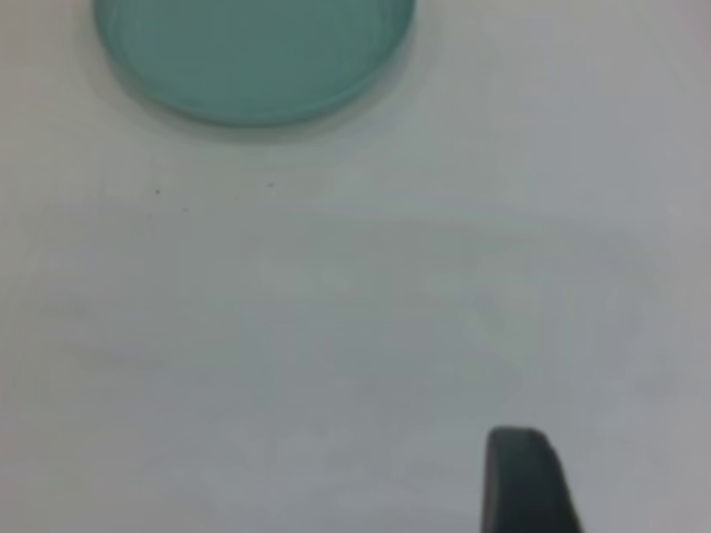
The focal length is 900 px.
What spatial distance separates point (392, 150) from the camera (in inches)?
21.32

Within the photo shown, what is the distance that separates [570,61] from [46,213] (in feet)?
1.102

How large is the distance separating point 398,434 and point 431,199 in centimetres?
14.5

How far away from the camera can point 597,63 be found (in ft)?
1.915

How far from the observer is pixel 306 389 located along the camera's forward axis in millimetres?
460

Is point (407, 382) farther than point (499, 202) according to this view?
No

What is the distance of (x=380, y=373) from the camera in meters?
0.466

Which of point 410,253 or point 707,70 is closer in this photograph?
point 410,253

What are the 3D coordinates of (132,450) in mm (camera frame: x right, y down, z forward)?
(-109, 90, 439)

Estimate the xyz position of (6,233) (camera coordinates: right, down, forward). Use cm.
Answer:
(-19.5, -1.8, 50.1)

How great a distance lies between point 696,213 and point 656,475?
0.533ft

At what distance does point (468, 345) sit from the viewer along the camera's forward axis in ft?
1.564

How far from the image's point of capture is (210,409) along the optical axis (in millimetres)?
452

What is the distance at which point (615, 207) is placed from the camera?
0.526 metres

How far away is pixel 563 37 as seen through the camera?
23.37 inches

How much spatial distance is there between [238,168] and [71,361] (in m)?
0.148

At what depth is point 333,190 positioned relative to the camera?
0.525m

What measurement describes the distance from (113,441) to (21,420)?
48 mm

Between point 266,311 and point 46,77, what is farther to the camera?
point 46,77

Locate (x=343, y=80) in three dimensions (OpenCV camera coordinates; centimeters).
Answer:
(-0.7, -11.6, 56.2)

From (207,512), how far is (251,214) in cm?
17.2
